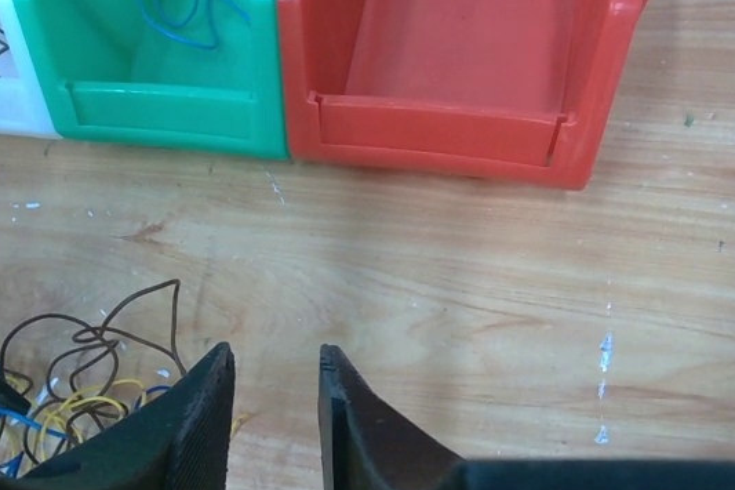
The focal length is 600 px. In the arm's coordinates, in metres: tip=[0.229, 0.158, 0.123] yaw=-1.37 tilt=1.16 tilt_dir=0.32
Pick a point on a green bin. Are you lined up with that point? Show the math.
Green bin: at (142, 86)
Going straight down, the gripper lands at: (357, 397)
Gap right in the image ≈ -0.084 m
Gap up in the image ≈ 0.133 m
Image right, in the arm's axes = (cos(yaw), sin(yaw)) = (cos(-1.37), sin(-1.37)) = (0.199, -0.980)
Image up, in the arm's axes = (-sin(yaw), cos(yaw)) = (0.980, 0.199)
Move = gap right × image right + gap up × image up = -0.084 × (0.199, -0.980) + 0.133 × (0.980, 0.199) = (0.114, 0.109) m
Target = tip + move = (0.229, 0.158) + (0.114, 0.109) = (0.343, 0.267) m
Length of the move = √(0.114² + 0.109²) = 0.158 m
Lined up (within 0.02 m)? 0.158 ≥ 0.02, so no
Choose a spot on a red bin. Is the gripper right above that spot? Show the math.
Red bin: at (455, 51)
Going straight down, the gripper lands at: (357, 397)
Gap right in the image ≈ 0.052 m
Gap up in the image ≈ 0.157 m
Image right, in the arm's axes = (cos(yaw), sin(yaw)) = (cos(-1.37), sin(-1.37)) = (0.199, -0.980)
Image up, in the arm's axes = (-sin(yaw), cos(yaw)) = (0.980, 0.199)
Move = gap right × image right + gap up × image up = 0.052 × (0.199, -0.980) + 0.157 × (0.980, 0.199) = (0.164, -0.020) m
Target = tip + move = (0.229, 0.158) + (0.164, -0.020) = (0.393, 0.138) m
Length of the move = √(0.164² + (-0.020)²) = 0.165 m
Lined up (within 0.02 m)? 0.165 ≥ 0.02, so no
